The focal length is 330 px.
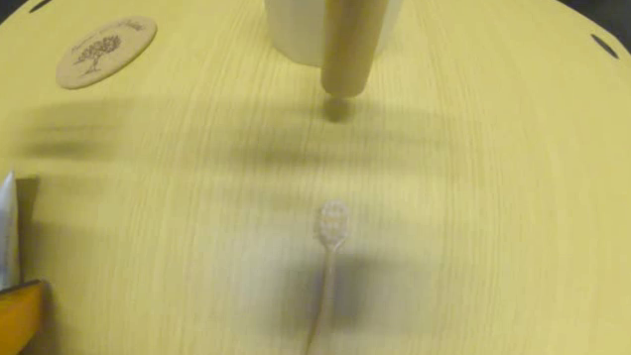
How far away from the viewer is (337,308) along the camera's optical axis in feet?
0.416

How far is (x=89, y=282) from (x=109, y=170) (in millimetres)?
69

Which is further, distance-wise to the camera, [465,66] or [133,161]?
[465,66]

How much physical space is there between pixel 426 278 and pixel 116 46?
261 mm

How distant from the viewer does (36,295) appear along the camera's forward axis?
4.23 inches

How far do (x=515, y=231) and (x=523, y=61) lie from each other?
0.160 m

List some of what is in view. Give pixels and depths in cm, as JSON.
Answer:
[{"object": "round cork coaster", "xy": [106, 52], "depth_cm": 18.1}, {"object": "light wooden desktop", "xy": [502, 264], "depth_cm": 13.8}, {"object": "pale slim toothbrush", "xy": [318, 342], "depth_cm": 12.0}]

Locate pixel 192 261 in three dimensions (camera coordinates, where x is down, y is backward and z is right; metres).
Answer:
(0.041, -0.132, -0.056)

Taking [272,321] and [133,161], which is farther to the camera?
[133,161]

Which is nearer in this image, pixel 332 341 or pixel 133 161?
pixel 332 341

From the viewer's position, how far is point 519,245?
0.467 ft

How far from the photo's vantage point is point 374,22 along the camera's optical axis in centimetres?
9.9

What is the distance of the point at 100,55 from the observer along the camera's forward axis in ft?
0.592

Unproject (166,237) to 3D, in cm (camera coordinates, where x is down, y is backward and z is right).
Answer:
(2.9, -13.6, -7.0)

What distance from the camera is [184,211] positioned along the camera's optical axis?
14.1 cm

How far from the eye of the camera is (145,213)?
140 millimetres

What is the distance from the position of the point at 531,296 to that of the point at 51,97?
1.126ft

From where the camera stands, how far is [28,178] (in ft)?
0.478
